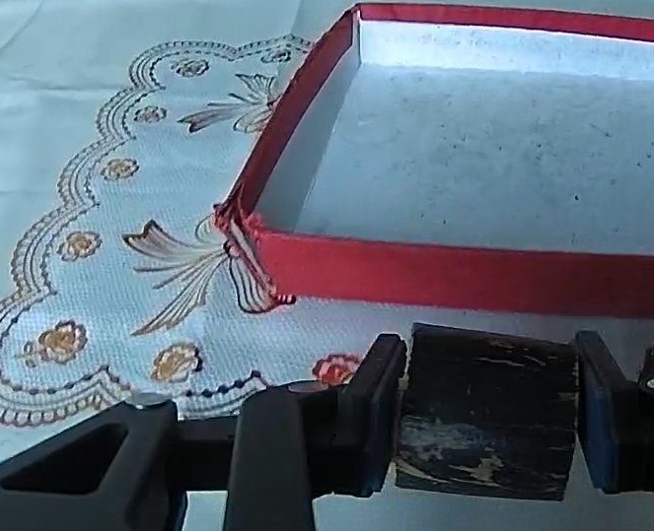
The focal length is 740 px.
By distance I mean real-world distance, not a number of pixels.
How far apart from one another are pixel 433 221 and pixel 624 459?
0.643ft

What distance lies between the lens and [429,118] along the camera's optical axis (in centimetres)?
34.4

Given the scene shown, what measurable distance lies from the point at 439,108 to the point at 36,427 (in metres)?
0.235

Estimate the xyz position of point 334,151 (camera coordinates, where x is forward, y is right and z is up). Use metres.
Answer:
(0.327, 0.003, 0.050)

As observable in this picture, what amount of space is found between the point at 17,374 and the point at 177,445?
0.541 feet

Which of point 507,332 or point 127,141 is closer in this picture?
point 507,332

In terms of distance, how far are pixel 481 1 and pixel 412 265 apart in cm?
29.8

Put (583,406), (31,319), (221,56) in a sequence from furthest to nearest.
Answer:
(221,56), (31,319), (583,406)

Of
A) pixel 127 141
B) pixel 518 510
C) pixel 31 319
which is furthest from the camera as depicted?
pixel 127 141

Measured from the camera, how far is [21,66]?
429 millimetres

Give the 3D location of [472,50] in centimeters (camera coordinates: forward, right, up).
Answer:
(37.4, 7.6, 11.4)

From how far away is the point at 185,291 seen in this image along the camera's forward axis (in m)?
0.265

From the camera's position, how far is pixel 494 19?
364mm

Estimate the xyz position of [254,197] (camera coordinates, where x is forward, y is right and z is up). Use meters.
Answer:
(0.261, -0.026, 0.024)

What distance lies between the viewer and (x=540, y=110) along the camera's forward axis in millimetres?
344

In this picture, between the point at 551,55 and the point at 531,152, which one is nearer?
the point at 531,152

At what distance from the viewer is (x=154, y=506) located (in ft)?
0.283

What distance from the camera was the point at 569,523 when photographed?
183mm

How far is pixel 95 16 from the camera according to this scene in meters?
0.482

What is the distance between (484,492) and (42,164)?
279 millimetres

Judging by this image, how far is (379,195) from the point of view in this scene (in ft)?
0.989

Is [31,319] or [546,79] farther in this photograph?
[546,79]

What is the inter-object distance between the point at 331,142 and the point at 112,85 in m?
0.147
